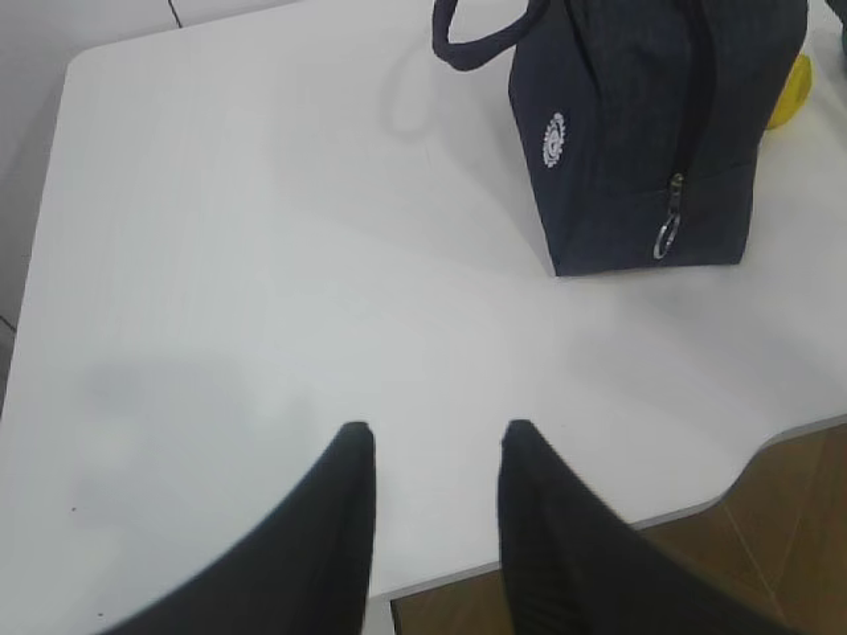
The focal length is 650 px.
the small white round logo near (557, 131) left/right of gripper ... right
claw tip to the lunch bag near (642, 99) distance (centimeters) ... 28.9
fingers to the small white round logo near (557, 131) forward along the approach axis (centimeters) ... 33.2
